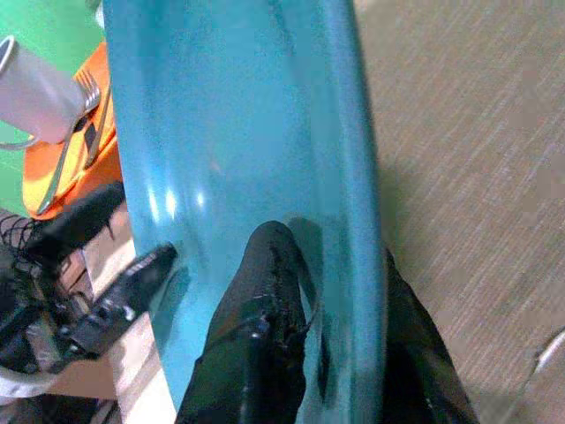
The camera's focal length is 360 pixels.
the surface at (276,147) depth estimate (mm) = 108
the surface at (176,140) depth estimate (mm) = 193
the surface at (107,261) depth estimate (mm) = 309
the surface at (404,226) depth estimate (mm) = 140
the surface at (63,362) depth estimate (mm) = 177
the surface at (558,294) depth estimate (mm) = 101
